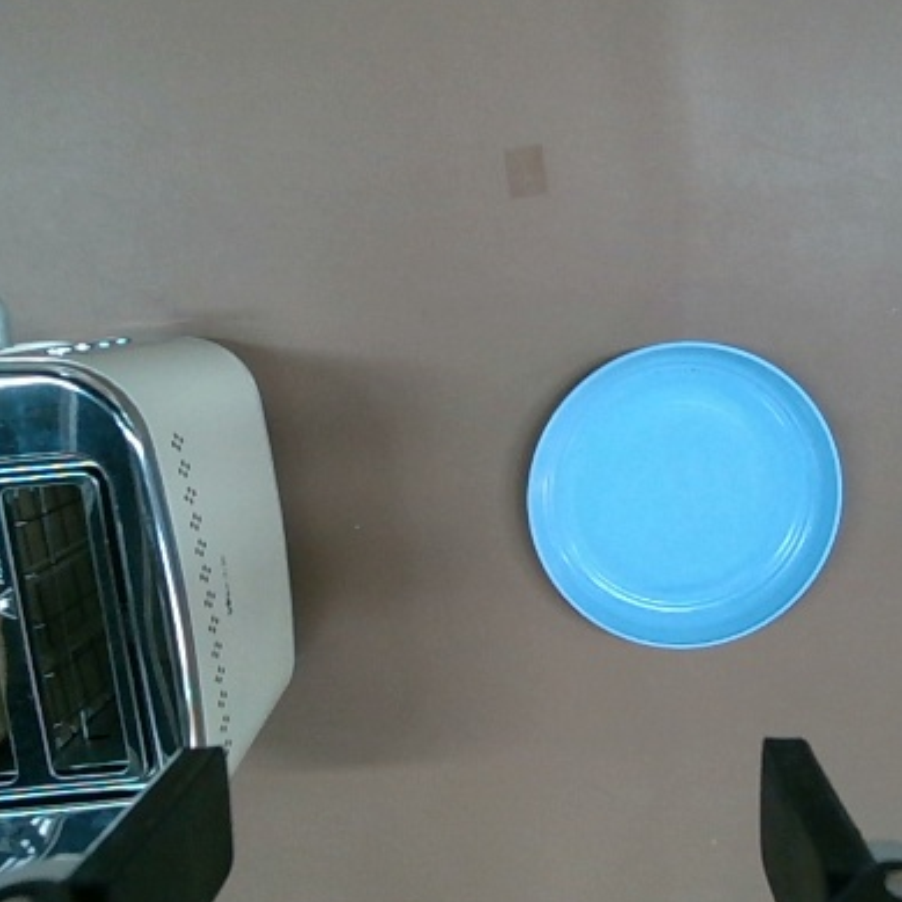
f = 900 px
Prompt: If you push the toaster toward the centre of the photo, on which side of it are you, left or right?
a. left
b. right
Response: a.

Prompt: What sign is the toaster's horizontal offset from centre if leftward counts as positive, negative or positive?
a. negative
b. positive
Response: b.

